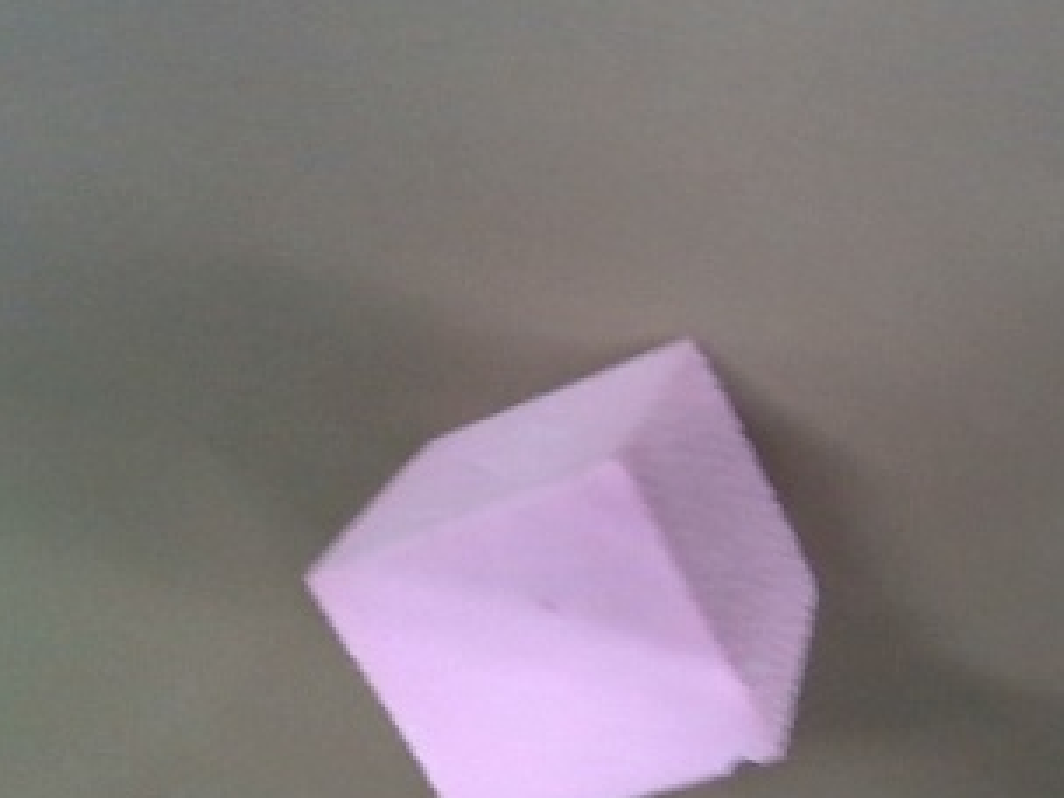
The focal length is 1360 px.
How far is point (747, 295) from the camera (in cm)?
26.3
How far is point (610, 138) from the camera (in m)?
0.26
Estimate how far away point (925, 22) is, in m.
0.24
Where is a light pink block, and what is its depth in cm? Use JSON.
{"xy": [572, 600], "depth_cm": 22.4}
